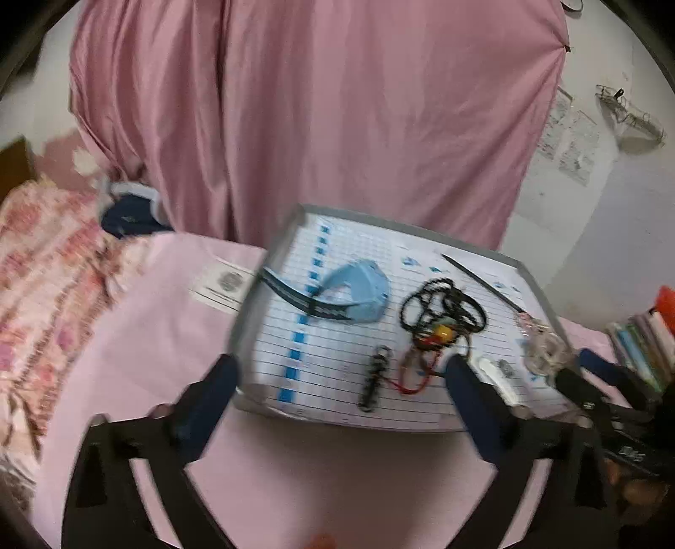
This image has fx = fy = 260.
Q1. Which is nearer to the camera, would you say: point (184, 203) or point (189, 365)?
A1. Point (189, 365)

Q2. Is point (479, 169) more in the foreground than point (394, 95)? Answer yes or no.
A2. No

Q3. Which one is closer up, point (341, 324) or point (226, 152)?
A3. Point (341, 324)

